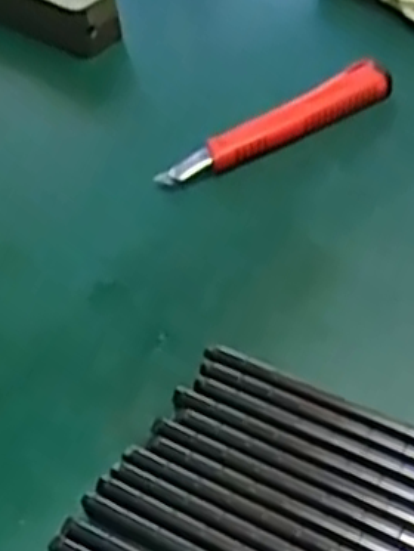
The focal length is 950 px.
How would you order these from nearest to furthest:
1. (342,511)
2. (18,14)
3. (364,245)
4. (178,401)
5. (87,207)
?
(342,511) → (178,401) → (364,245) → (87,207) → (18,14)

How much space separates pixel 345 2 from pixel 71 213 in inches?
9.17

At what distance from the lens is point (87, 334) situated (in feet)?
1.316

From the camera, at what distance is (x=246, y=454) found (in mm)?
338

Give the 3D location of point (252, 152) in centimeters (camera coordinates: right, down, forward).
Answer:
(2.2, -6.0, 47.4)

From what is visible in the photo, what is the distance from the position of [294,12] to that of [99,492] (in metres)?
0.387

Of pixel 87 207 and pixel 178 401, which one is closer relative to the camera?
pixel 178 401

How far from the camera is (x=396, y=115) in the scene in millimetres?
496

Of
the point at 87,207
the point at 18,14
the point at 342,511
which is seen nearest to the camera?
the point at 342,511

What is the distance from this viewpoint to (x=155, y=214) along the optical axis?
0.452m

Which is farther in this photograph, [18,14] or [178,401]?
[18,14]

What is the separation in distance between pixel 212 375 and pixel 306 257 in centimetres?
8.0

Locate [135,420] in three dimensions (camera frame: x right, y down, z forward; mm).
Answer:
(-28, 56, 363)

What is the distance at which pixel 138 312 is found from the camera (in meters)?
0.406

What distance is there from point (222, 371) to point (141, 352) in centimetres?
3.9

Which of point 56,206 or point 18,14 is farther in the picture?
point 18,14

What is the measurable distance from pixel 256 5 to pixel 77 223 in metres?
0.255

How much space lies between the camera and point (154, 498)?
32.9 cm

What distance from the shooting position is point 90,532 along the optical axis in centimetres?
32.2

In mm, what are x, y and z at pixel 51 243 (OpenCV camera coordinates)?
(-73, -15, 454)

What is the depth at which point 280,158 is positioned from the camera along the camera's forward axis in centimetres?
47.0

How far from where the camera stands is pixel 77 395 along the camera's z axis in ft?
1.227

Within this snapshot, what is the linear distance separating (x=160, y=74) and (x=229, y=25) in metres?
0.067
